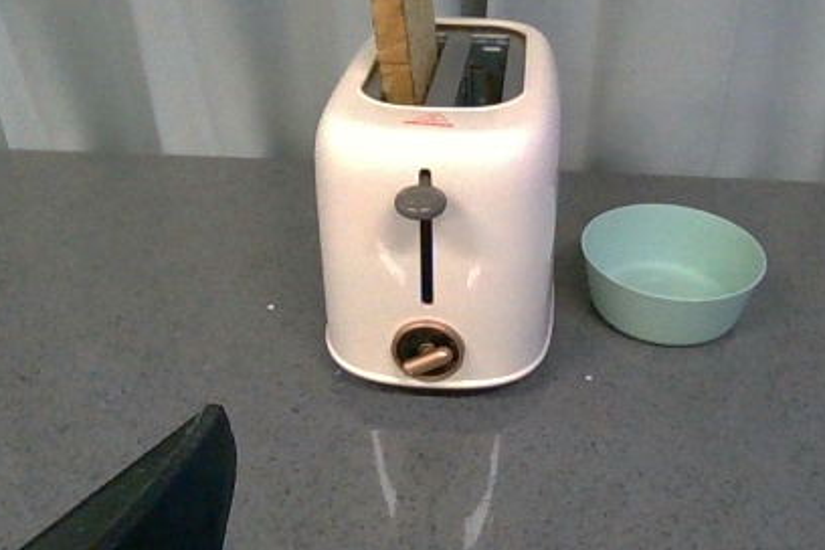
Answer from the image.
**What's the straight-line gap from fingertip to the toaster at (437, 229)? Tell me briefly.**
About 29.7 centimeters from the toaster at (437, 229).

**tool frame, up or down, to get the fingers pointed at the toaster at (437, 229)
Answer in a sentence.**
You'd move down.

